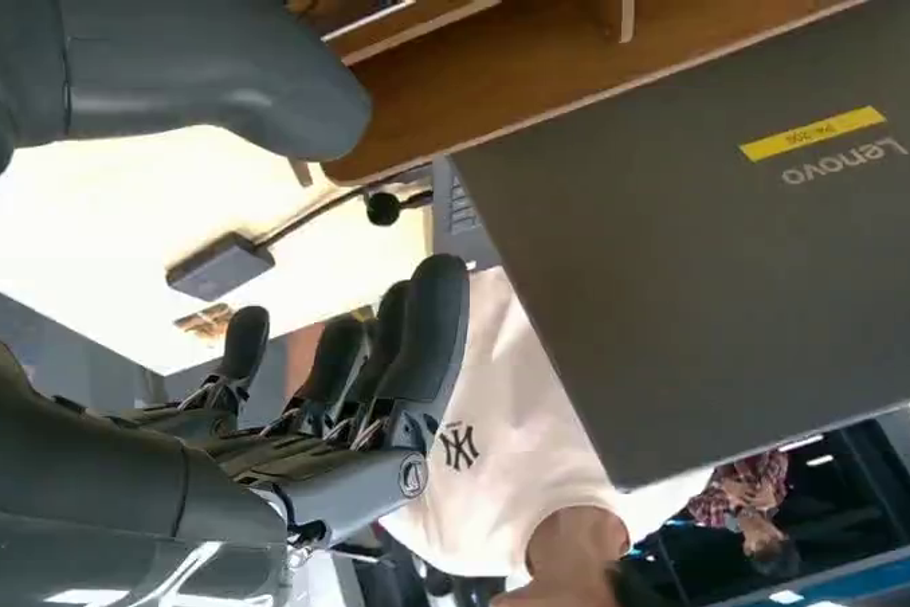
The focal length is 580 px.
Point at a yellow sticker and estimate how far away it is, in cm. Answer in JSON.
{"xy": [812, 133], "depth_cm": 31.5}
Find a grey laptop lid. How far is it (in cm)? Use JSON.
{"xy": [724, 255], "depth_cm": 28.7}
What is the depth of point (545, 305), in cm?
29.0
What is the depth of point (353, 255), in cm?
51.6
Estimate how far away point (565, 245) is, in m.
0.306
